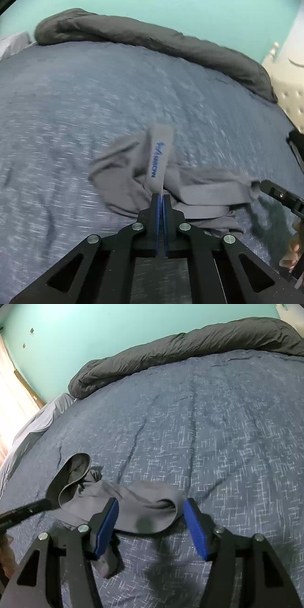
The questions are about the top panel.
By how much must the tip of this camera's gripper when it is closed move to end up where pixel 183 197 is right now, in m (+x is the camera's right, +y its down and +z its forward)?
(0.029, 0.012, 0.028)

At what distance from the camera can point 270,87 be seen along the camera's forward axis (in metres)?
0.73

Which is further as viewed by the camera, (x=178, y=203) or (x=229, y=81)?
(x=229, y=81)

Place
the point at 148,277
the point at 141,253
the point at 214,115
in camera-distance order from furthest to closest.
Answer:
the point at 214,115
the point at 148,277
the point at 141,253

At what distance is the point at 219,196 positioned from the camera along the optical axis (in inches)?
6.54

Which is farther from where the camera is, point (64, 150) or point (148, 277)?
point (64, 150)

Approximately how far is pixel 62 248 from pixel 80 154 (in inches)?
4.63

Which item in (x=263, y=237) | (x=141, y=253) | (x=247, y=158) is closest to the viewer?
(x=141, y=253)

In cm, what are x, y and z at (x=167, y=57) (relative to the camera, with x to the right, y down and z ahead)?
(6.8, -47.5, 61.0)

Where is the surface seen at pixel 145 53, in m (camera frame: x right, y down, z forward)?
(-0.037, -0.465, 0.566)

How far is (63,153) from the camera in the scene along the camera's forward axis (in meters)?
0.17

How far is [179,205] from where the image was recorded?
0.508 ft

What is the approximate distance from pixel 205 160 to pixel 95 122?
7.53 inches

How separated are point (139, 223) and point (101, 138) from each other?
152 millimetres

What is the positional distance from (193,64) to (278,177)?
2.257 ft

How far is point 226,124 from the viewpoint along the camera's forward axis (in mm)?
341

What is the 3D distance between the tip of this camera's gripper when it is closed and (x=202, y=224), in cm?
7.6

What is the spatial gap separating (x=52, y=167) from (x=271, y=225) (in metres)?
0.38

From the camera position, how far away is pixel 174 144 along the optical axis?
0.761 feet

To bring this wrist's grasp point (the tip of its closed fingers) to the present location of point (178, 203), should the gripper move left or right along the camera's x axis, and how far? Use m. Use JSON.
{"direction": "right", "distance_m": 0.023}

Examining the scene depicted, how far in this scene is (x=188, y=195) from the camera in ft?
0.52

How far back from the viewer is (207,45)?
63.7 cm

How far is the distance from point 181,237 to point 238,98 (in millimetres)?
696

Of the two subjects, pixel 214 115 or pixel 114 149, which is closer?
pixel 114 149

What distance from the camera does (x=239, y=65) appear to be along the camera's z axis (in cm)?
66.7

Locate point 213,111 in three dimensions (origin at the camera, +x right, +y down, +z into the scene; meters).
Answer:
(0.171, -0.116, 0.365)

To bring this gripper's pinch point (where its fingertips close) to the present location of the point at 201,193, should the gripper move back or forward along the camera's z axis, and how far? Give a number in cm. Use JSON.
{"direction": "forward", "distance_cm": 3.6}
